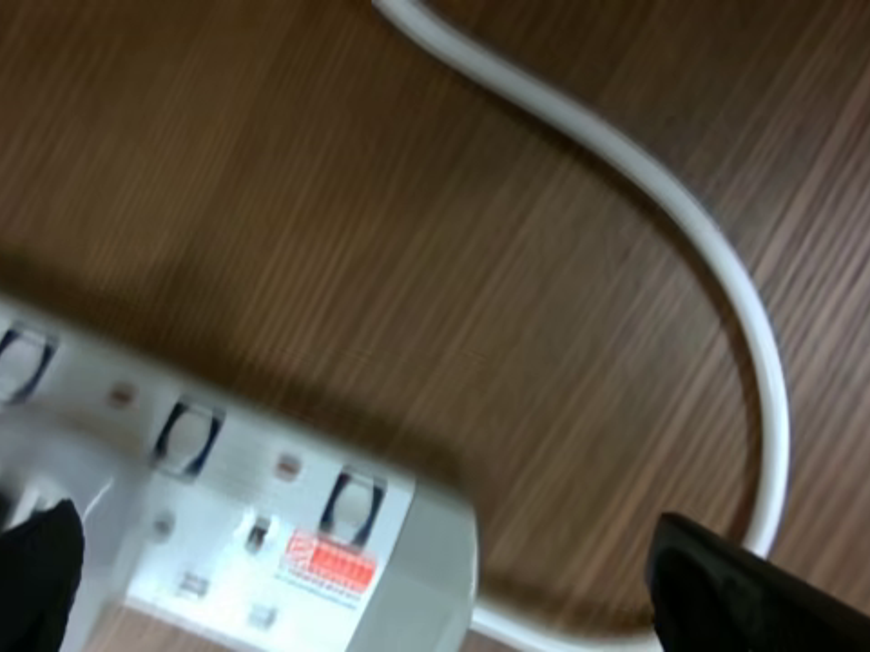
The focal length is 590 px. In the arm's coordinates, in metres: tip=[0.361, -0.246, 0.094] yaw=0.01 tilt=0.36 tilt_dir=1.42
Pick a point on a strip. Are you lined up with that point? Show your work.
Strip: pixel (156, 489)
Where the gripper would land: (349, 406)
Gap right in the picture ≈ -0.057 m
Gap up in the picture ≈ -0.019 m
Picture right, in the arm's axes = (cos(yaw), sin(yaw)) = (cos(0.01), sin(0.01)) = (1.000, 0.010)
Picture up, in the arm's axes = (-sin(yaw), cos(yaw)) = (-0.010, 1.000)
Move = gap right × picture right + gap up × picture up = -0.057 × (1.000, 0.010) + (-0.019) × (-0.010, 1.000) = (-0.057, -0.020) m
Goal = tip + move = (0.361, -0.246) + (-0.057, -0.020) = (0.304, -0.266) m
Length of the move = √((-0.057)² + (-0.020)²) = 0.060 m
Lined up (within 0.02 m)? 0.060 ≥ 0.02, so no
